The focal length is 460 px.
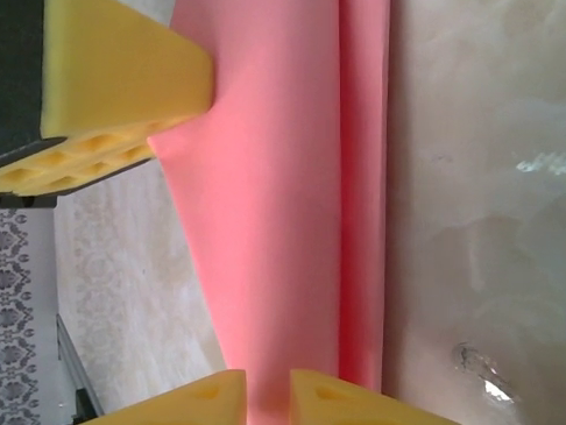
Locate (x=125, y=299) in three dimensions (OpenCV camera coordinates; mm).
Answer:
(-114, 63, 324)

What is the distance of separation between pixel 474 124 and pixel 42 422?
0.786m

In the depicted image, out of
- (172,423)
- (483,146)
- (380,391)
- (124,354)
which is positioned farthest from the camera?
(124,354)

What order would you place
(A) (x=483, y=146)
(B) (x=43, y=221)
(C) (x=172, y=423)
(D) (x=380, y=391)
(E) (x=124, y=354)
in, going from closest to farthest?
1. (C) (x=172, y=423)
2. (A) (x=483, y=146)
3. (D) (x=380, y=391)
4. (E) (x=124, y=354)
5. (B) (x=43, y=221)

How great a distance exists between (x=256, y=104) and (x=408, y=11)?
39mm

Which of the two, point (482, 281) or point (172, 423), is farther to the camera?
point (482, 281)

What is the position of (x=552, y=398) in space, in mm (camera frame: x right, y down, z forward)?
(47, 33, 81)

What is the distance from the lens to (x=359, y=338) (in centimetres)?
11.1

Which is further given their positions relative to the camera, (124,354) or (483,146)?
(124,354)

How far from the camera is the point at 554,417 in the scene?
0.081 meters

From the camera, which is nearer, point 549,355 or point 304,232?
point 549,355

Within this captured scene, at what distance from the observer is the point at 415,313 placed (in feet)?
0.346

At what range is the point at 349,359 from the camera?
113mm

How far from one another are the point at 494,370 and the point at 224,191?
7.0 centimetres

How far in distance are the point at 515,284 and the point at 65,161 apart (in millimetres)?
97

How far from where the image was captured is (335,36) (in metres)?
0.108

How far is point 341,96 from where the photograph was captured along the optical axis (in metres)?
0.112

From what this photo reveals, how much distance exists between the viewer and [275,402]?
0.347 ft

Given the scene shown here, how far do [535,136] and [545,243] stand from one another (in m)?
0.019

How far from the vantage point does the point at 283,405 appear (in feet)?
0.344

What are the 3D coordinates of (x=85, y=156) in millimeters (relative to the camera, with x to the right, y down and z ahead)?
(-46, -13, 104)

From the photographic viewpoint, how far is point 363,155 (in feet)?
0.357
